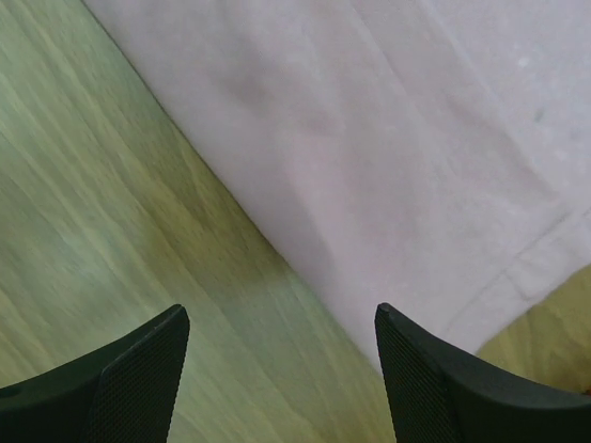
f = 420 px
- The pink fabric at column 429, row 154: how far in front of the fingers, along the direction the hand points, in mm? No need to be exact.
= 77
- left or right of the gripper, the pink fabric?
= right
